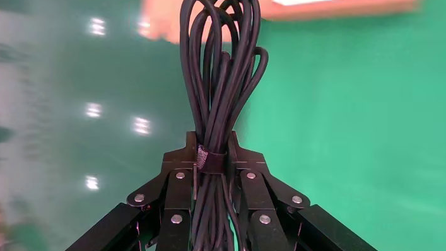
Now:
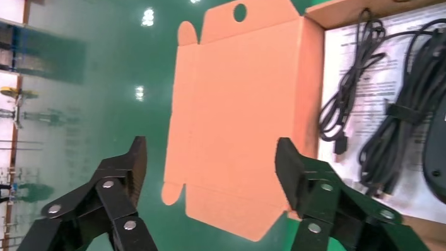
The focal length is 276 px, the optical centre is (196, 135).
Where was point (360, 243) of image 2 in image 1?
on the gripper
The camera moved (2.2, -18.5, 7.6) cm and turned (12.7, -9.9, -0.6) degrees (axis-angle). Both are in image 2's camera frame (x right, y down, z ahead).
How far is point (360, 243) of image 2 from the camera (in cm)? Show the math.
Match in image 1: it moves with the camera, so can't triangulate
Depth by eye ≈ 10.3 cm
